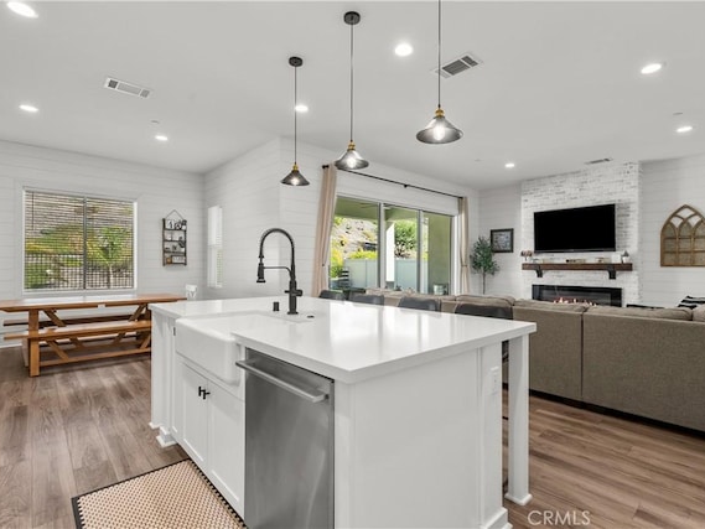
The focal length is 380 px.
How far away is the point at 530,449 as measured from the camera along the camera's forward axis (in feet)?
7.67

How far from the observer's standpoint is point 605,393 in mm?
2833

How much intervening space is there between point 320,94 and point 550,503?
3.77 metres

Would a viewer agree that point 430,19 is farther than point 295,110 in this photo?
No

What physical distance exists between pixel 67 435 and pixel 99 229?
455 cm

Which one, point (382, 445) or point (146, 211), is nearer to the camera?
point (382, 445)

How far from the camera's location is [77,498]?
6.46ft

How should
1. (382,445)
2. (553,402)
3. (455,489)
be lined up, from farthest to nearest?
(553,402), (455,489), (382,445)

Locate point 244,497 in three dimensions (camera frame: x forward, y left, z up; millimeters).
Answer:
(1609, 453, -987)

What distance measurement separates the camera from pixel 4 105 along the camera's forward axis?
4.19m

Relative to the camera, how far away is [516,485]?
1.84 metres

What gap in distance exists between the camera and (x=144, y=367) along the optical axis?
446 centimetres

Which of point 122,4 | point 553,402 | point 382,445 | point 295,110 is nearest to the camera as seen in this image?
point 382,445

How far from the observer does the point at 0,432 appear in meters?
2.70

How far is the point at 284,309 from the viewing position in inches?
105

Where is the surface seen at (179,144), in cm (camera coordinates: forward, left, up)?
(544, 246, 171)

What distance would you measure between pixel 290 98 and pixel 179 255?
4.16 m

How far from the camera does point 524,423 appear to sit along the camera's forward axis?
5.98ft

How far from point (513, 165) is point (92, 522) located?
22.5ft

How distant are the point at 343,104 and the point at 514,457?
360 cm

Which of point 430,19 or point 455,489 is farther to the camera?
point 430,19

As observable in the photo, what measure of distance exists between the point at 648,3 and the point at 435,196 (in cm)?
522

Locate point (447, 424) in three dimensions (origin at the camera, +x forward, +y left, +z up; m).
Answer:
(1.40, -0.36, -0.60)
